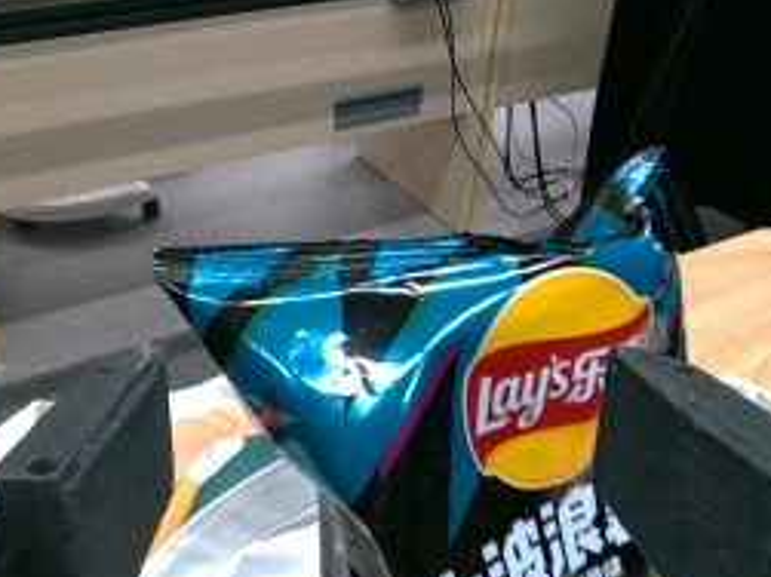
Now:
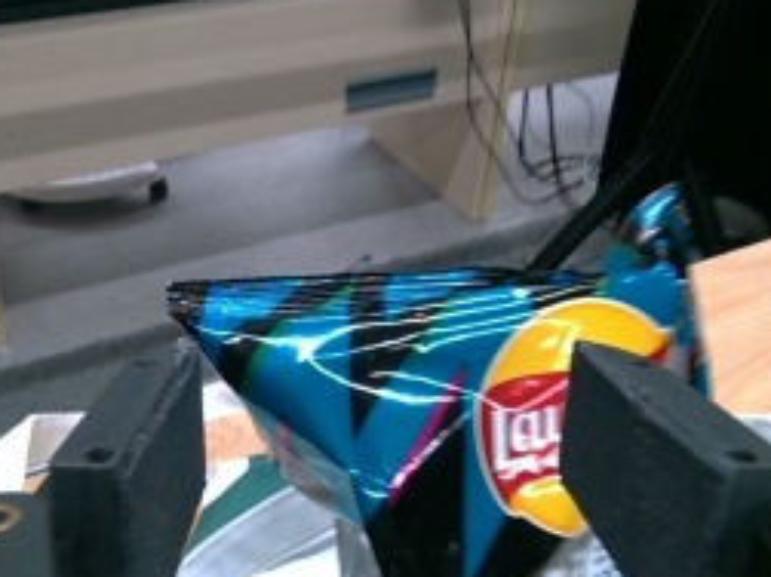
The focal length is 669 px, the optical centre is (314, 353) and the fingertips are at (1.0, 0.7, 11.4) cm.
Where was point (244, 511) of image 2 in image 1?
[240, 480]
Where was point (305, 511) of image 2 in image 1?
[298, 482]
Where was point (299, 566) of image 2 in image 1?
[294, 536]
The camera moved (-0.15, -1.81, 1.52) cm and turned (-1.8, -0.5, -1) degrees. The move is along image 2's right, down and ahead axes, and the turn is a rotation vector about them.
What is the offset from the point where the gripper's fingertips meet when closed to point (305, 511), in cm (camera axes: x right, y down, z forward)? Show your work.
Same point in image 1: (298, 482)
Lens distortion: small
With the camera's turn undone = (298, 482) rotated by (1.8, 0.5, 1) degrees = (302, 460)
Shift in y = 460 - 511 = -51 px
Pixels from centre = 460 - 353 = 107 px
Depth = (focal length * move down - pixels from centre * move ahead) / shift = (669 * (-1.81) - 107 * 1.52) / (-51) = (-1210.89 - 162.64) / (-51) = -1373.53 / (-51) = 26.9 cm
Right of the camera = (x - centre x) * depth / focal length = (305 - 314) * 26.9 / 669 = -0.4 cm
Down from the camera = (y - centre y) * depth / focal length = (511 - 353) * 26.9 / 669 = 6.4 cm
Offset = (right, down, depth) - fingertips = (-0.4, 6.4, 26.9) - (1.0, 0.7, 11.4) = (-1.4, 5.7, 15.5) cm
If I closed now, would that point be between the fingertips? no
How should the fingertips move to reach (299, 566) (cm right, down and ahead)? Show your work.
Same point in image 1: (294, 536)
Lens distortion: small
With the camera's turn undone = (294, 536) rotated by (1.8, 0.5, 1) degrees = (297, 513)
Shift in y = 513 - 566 = -53 px
Pixels from centre = 513 - 353 = 160 px
Depth = (focal length * move down - pixels from centre * move ahead) / shift = (669 * (-1.81) - 160 * 1.52) / (-53) = (-1210.89 - 243.2) / (-53) = -1454.09 / (-53) = 27.4 cm
Right of the camera = (x - centre x) * depth / focal length = (299 - 314) * 27.4 / 669 = -0.6 cm
Down from the camera = (y - centre y) * depth / focal length = (566 - 353) * 27.4 / 669 = 8.7 cm
Offset = (right, down, depth) - fingertips = (-0.6, 8.7, 27.4) - (1.0, 0.7, 11.4) = (-1.6, 8.0, 16.0) cm
If I closed now, would that point be between the fingertips? no
